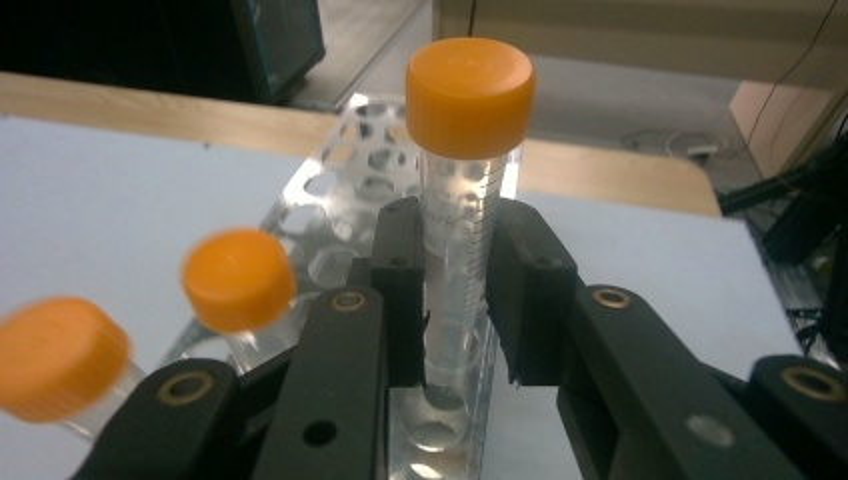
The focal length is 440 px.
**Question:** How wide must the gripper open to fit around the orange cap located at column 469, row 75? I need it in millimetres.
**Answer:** 18 mm.

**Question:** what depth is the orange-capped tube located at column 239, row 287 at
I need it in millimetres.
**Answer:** 84 mm.

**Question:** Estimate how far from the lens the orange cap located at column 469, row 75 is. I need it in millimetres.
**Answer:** 61 mm.

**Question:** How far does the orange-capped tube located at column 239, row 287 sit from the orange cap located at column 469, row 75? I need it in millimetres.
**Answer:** 58 mm.

